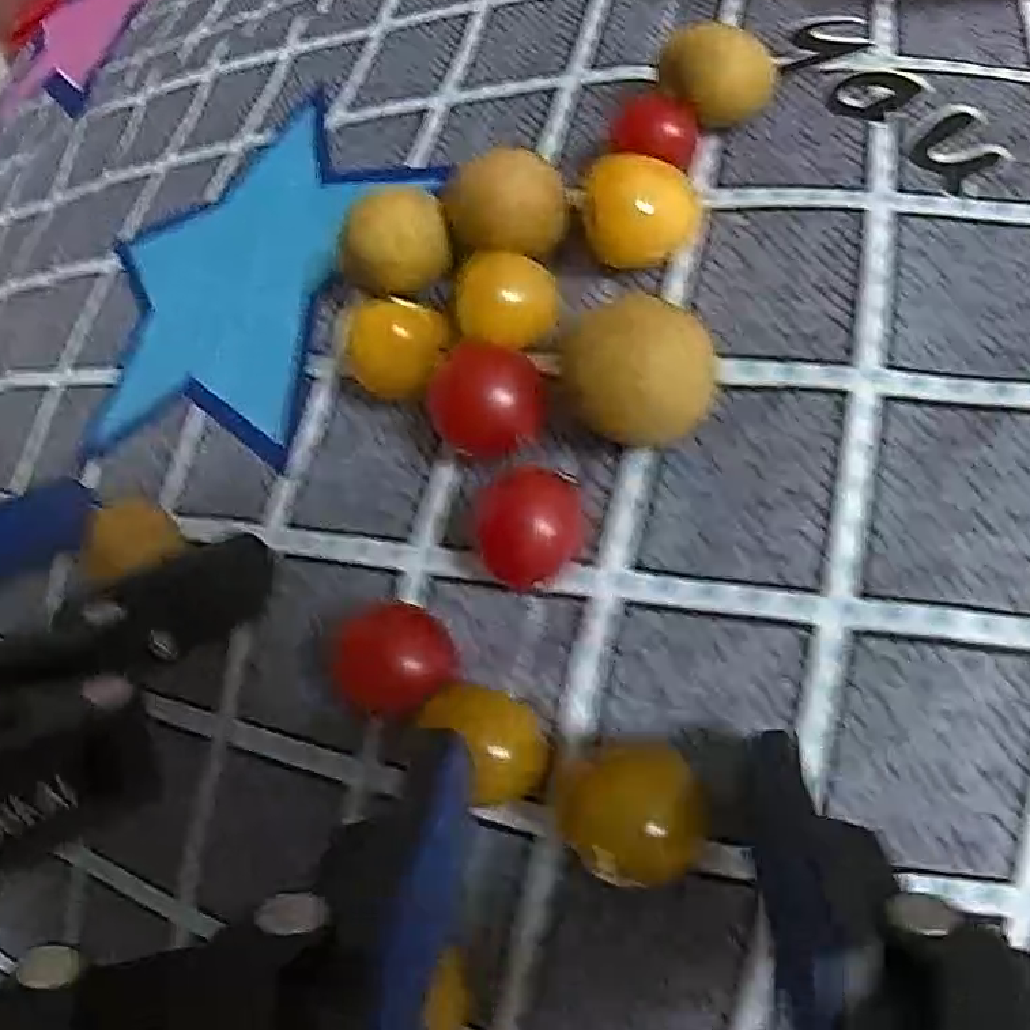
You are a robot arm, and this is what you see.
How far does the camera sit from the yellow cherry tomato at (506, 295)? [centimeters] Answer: Looks like 15.6 cm.
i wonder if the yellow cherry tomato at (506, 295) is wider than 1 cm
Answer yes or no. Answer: Yes
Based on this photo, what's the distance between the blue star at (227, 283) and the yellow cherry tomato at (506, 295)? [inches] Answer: Approximately 4.1 in.
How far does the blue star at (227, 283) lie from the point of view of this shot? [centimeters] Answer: Somewhere near 21.0 cm.
